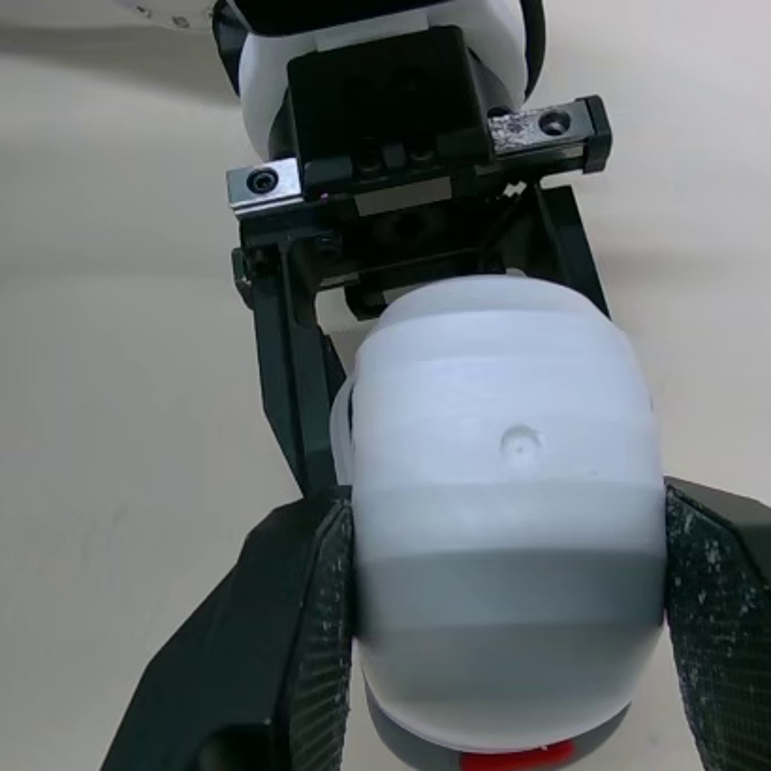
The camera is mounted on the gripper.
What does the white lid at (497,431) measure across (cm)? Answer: About 3.9 cm.
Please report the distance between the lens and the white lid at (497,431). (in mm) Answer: About 88 mm.
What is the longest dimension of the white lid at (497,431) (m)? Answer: About 0.065 m.
